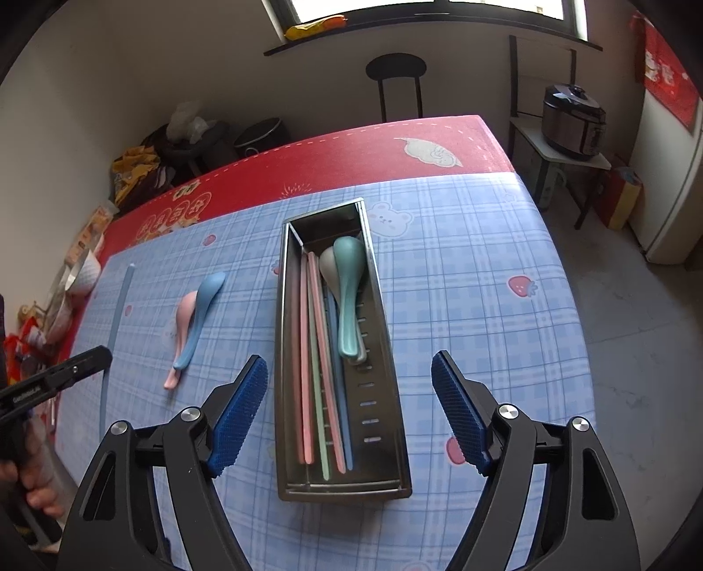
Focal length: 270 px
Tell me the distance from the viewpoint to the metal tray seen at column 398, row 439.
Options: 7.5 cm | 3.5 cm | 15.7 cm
15.7 cm
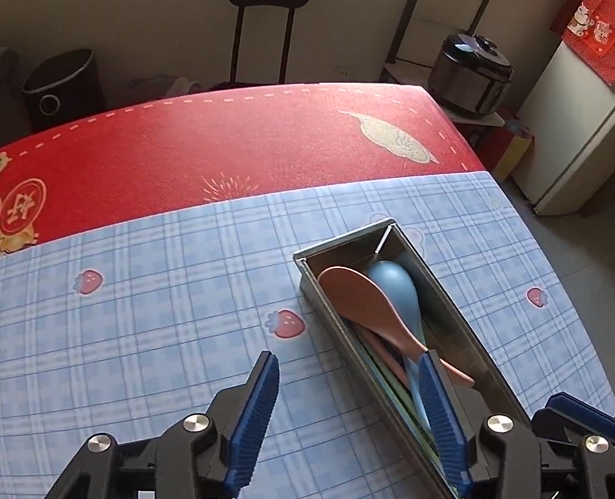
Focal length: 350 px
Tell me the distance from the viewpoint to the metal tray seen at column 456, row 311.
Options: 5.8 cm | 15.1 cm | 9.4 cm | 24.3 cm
24.3 cm
